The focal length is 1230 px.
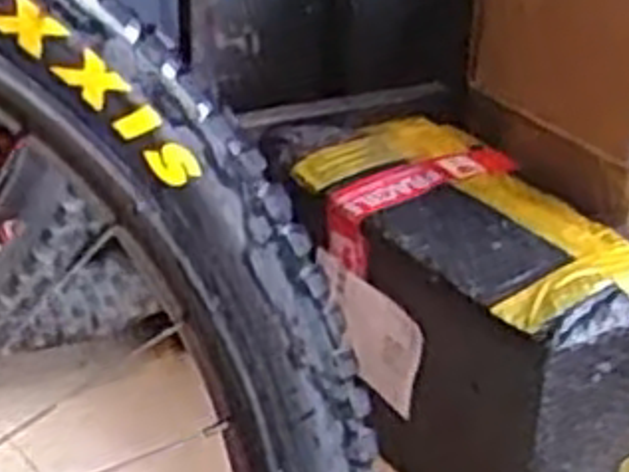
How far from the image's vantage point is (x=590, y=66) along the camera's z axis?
1052 millimetres

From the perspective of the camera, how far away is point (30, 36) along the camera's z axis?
0.50 metres

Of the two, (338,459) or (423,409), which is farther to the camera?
(423,409)

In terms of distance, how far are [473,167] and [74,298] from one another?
0.38m

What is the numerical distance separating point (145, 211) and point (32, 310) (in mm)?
601

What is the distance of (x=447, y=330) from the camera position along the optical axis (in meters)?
0.95

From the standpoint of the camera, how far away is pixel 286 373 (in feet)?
1.90

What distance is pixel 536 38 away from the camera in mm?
1108

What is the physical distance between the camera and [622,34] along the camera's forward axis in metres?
1.02

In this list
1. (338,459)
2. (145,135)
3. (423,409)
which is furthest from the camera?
(423,409)

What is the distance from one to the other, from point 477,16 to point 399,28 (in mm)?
220

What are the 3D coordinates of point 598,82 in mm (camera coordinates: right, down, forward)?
(243, -133, 1046)

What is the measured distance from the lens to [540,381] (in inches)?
35.18

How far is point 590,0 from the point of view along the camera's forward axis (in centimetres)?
104.4

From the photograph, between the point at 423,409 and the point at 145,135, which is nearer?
the point at 145,135

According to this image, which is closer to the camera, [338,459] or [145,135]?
[145,135]

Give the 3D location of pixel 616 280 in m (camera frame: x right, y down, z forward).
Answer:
(0.240, 0.035, 0.962)

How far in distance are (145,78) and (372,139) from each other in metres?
0.62

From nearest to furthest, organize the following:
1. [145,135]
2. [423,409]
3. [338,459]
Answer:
[145,135], [338,459], [423,409]

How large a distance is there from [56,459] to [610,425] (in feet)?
1.52

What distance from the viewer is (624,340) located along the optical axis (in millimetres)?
901

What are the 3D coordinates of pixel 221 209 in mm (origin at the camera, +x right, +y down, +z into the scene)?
(-40, -11, 553)

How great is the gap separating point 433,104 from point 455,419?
37.8cm
